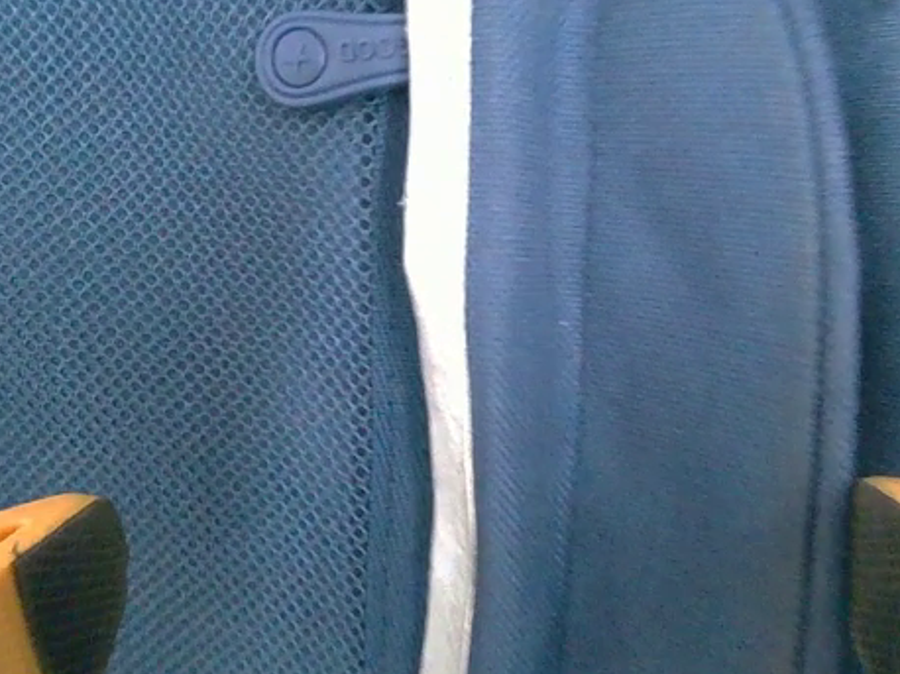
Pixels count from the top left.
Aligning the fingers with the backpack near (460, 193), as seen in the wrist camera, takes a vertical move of 3.3 centimetres up.
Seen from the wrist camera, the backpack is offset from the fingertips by 0.3 centimetres to the left.
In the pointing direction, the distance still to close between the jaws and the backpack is 2.5 centimetres.
